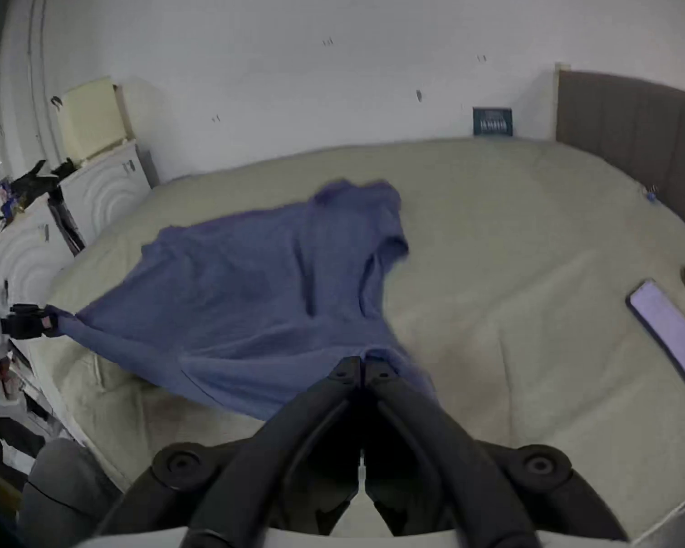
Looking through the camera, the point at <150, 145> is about 121.1 centimeters away.
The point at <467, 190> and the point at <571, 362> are 39.7 centimeters apart.
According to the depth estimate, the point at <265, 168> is 91.6 centimeters from the camera.
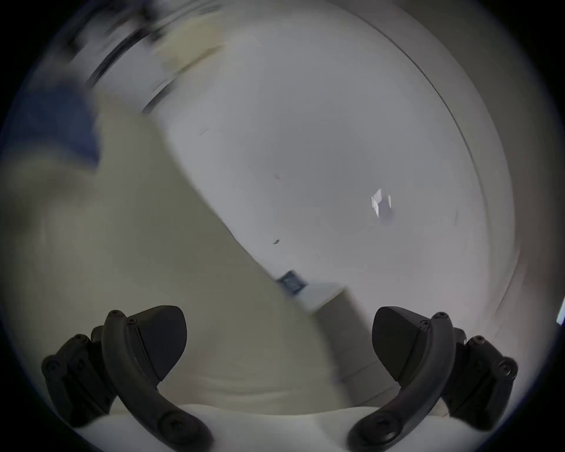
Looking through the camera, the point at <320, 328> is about 91.5 centimeters away.
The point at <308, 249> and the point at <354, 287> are 50.3 centimeters apart.
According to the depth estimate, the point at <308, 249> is 113.5 centimeters from the camera.
